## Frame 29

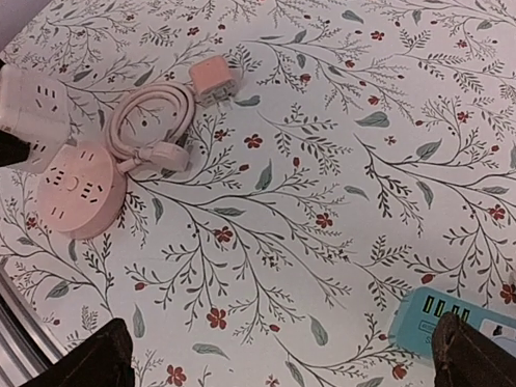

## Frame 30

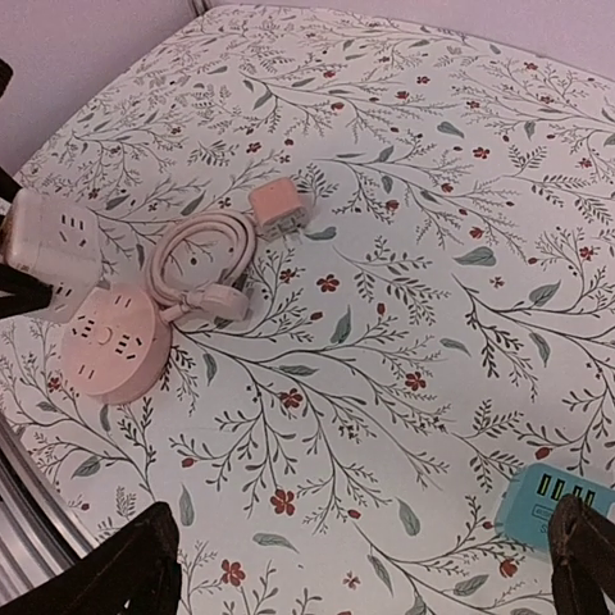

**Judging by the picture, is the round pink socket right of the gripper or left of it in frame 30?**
Left

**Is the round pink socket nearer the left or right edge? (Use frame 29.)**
Left

